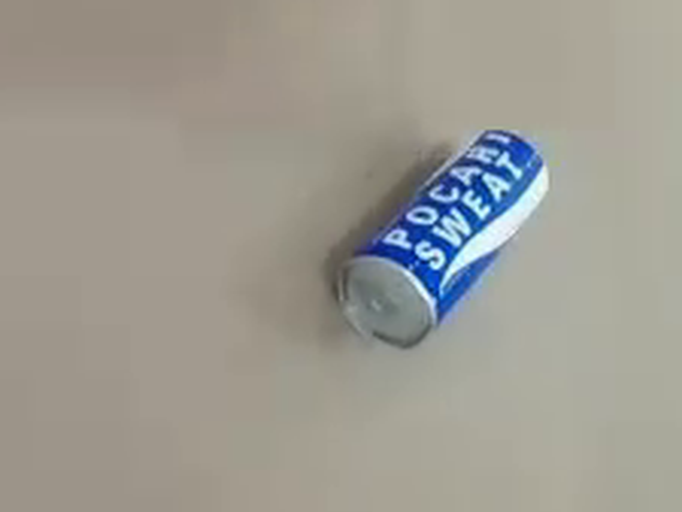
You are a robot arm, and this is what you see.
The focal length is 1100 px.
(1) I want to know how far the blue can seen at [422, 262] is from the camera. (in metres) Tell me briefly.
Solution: 0.491 metres from the camera.
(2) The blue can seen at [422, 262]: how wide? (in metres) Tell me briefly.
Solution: Probably around 0.047 metres.
